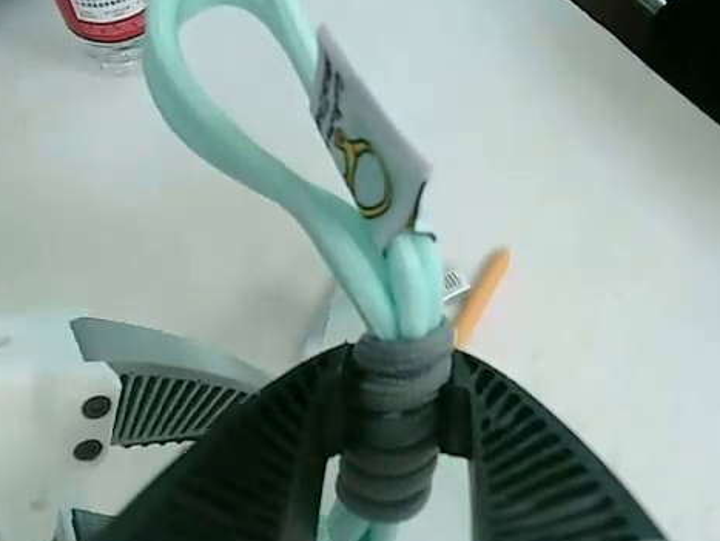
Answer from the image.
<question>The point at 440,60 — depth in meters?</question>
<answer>About 0.504 metres.</answer>
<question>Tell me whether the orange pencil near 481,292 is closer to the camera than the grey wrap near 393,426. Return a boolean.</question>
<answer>false</answer>
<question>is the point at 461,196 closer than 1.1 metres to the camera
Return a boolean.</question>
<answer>true</answer>
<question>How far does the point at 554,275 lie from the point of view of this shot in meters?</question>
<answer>That's 0.431 metres.</answer>
